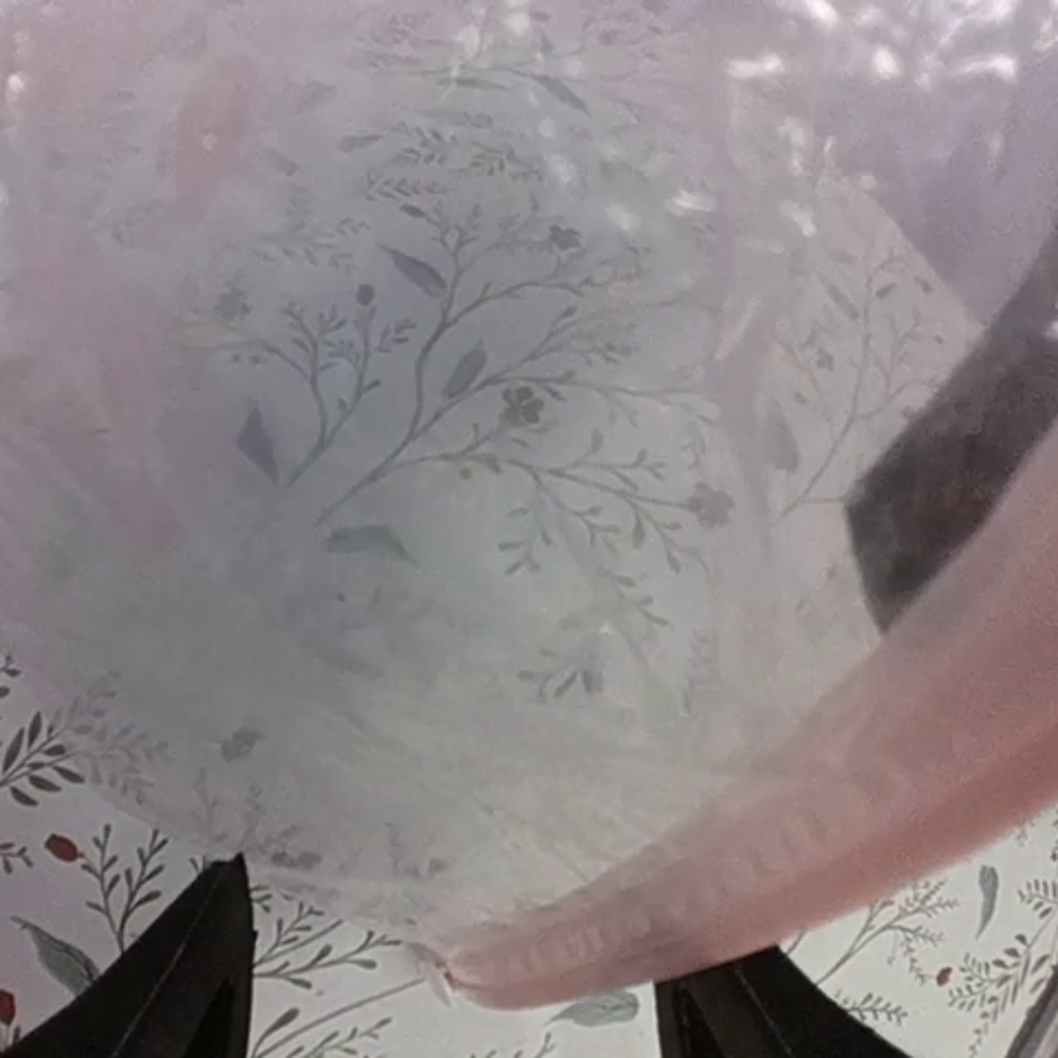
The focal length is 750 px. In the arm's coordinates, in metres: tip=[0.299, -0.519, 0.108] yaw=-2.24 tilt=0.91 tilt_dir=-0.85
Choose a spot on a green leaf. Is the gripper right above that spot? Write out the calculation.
Green leaf: pixel (618, 1008)
Where the gripper would land: (366, 876)
Gap right in the image ≈ 0.072 m
Gap up in the image ≈ -0.041 m
Image right, in the arm's axes = (cos(yaw), sin(yaw)) = (cos(-2.24), sin(-2.24)) = (-0.620, -0.784)
Image up, in the arm's axes = (-sin(yaw), cos(yaw)) = (0.784, -0.620)
Move = gap right · image right + gap up · image up = 0.072 · (-0.620, -0.784) + (-0.041) · (0.784, -0.620) = (-0.077, -0.031) m
Target = tip + move = (0.299, -0.519) + (-0.077, -0.031) = (0.222, -0.550) m
Length of the move = √((-0.077)² + (-0.031)²) = 0.083 m
Lined up (within 0.02 m)? 0.083 ≥ 0.02, so no
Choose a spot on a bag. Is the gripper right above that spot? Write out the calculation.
Bag: pixel (393, 395)
Where the gripper would land: (366, 876)
Gap right in the image ≈ -0.001 m
Gap up in the image ≈ 0.127 m
Image right, in the arm's axes = (cos(yaw), sin(yaw)) = (cos(-2.24), sin(-2.24)) = (-0.620, -0.784)
Image up, in the arm's axes = (-sin(yaw), cos(yaw)) = (0.784, -0.620)
Move = gap right · image right + gap up · image up = -0.001 · (-0.620, -0.784) + 0.127 · (0.784, -0.620) = (0.100, -0.078) m
Target = tip + move = (0.299, -0.519) + (0.100, -0.078) = (0.399, -0.597) m
Length of the move = √(0.100² + (-0.078)²) = 0.127 m
Lined up (within 0.02 m)? 0.127 ≥ 0.02, so no
